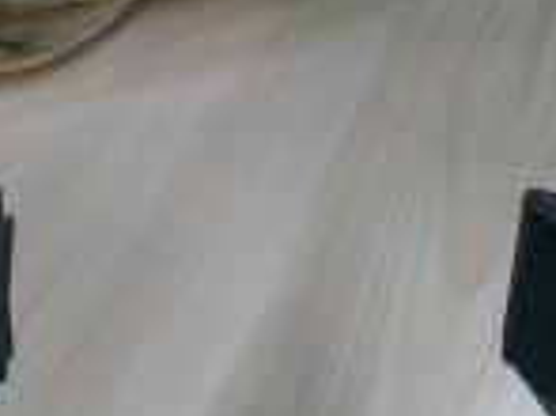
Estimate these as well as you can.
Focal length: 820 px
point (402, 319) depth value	17.6 cm
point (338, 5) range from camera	23.0 cm
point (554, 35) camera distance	23.4 cm
